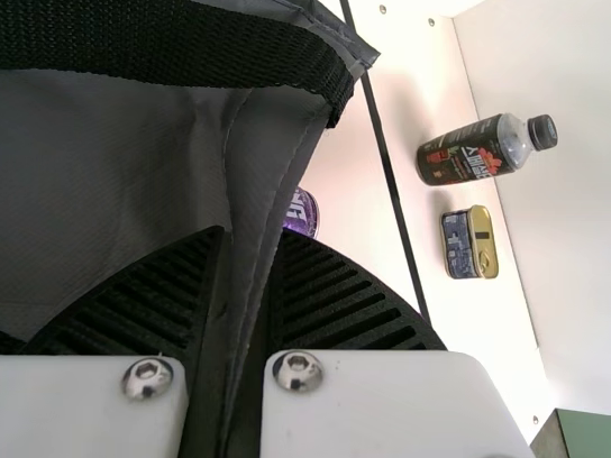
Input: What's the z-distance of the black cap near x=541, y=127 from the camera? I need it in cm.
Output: about 49.7 cm
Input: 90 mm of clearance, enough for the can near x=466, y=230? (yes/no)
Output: yes
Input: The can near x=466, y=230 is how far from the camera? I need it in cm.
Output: about 57.3 cm
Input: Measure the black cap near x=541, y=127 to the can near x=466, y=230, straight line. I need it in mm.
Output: about 155 mm
